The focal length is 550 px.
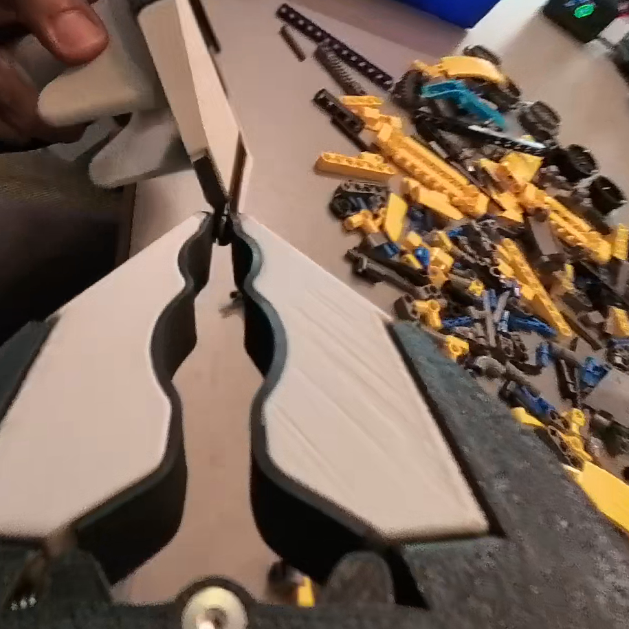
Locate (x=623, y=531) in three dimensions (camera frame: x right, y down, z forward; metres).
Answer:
(0.137, 0.098, 0.292)

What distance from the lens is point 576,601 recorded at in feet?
0.21

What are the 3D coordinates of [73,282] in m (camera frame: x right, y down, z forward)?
(-0.140, -0.019, 0.297)

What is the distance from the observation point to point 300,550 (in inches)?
3.01

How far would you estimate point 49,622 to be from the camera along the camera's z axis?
5.1 centimetres

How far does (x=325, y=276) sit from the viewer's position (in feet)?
0.36

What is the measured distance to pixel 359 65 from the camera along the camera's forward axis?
1.370 feet

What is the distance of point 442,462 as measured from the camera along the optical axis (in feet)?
0.25

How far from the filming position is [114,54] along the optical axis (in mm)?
167

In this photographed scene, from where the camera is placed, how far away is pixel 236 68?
344 mm

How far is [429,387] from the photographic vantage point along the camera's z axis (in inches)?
3.48
